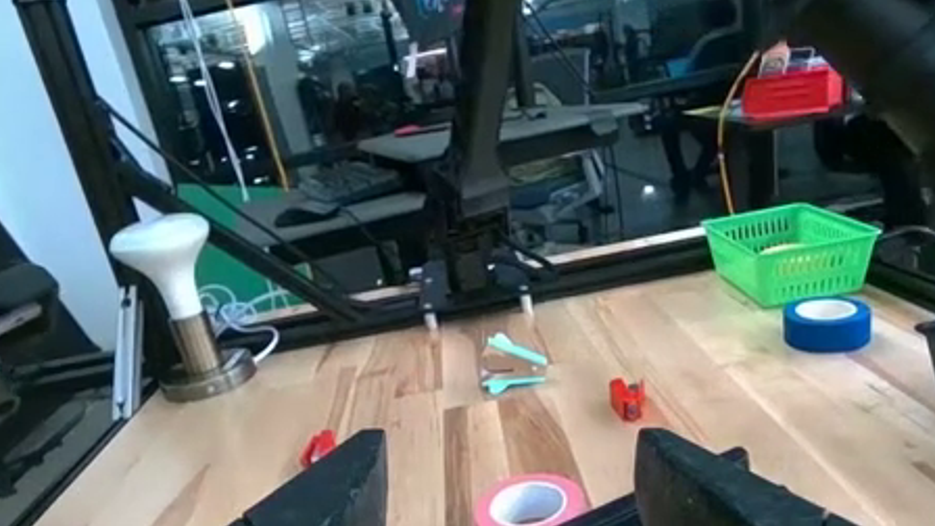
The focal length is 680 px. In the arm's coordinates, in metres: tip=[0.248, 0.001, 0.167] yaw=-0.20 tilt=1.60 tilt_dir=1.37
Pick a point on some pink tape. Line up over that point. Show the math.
Pink tape: pixel (531, 516)
Where the gripper would land: below the picture
Gap right in the picture ≈ -0.003 m
Gap up in the picture ≈ 0.218 m
Picture right, in the arm's axes = (cos(yaw), sin(yaw)) = (cos(-0.20), sin(-0.20)) = (0.980, -0.199)
Picture up, in the arm's axes = (-sin(yaw), cos(yaw)) = (0.199, 0.980)
Move = gap right × picture right + gap up × picture up = -0.003 × (0.980, -0.199) + 0.218 × (0.199, 0.980) = (0.040, 0.214) m
Target = tip + move = (0.248, 0.001) + (0.040, 0.214) = (0.288, 0.215) m
Distance to move = √(0.040² + 0.214²) = 0.218 m
Lined up before the move (within 0.02 m)? 0.218 ≥ 0.02, so no
